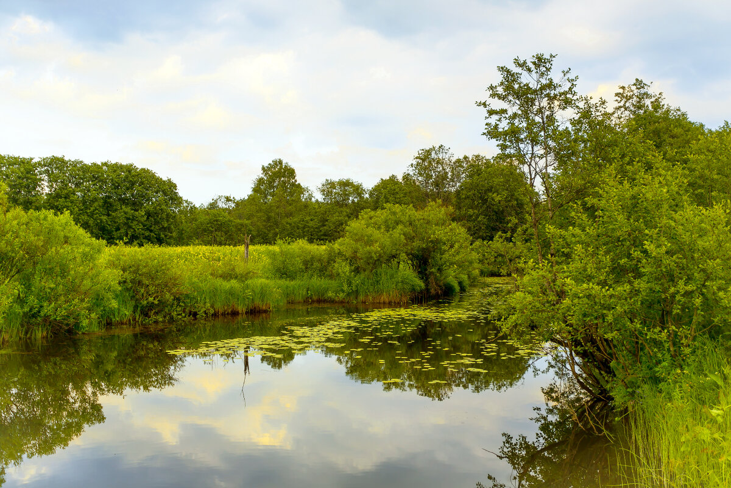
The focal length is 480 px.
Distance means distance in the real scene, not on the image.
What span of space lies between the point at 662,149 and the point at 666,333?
965 cm

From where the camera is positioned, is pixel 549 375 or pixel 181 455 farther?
pixel 549 375

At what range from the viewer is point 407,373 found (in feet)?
32.8

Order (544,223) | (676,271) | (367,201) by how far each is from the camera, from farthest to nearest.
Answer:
1. (367,201)
2. (544,223)
3. (676,271)

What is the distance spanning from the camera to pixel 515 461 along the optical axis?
5996mm

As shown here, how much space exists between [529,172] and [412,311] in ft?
36.6

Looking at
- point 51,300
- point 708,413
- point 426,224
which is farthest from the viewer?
point 426,224

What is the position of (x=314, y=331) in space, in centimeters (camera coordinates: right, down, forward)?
(-153, 263, 1450)

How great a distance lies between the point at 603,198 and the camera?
6699 millimetres

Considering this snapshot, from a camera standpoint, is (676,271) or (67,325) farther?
(67,325)

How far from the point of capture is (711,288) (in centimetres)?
526

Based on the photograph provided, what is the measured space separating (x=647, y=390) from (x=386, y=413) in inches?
145

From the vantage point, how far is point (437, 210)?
2602 cm

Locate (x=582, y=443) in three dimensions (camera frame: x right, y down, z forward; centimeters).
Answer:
(289, 266, 641)

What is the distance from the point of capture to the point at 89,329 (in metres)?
13.8

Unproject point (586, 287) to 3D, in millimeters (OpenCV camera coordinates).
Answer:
(2665, 517, 5801)

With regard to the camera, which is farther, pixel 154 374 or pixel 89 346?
pixel 89 346

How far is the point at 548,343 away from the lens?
13117 mm

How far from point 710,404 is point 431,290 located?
19447 millimetres

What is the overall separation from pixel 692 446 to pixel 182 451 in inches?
226

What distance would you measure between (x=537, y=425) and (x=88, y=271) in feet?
37.4

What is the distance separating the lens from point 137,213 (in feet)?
155

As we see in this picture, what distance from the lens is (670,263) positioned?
5.42 m
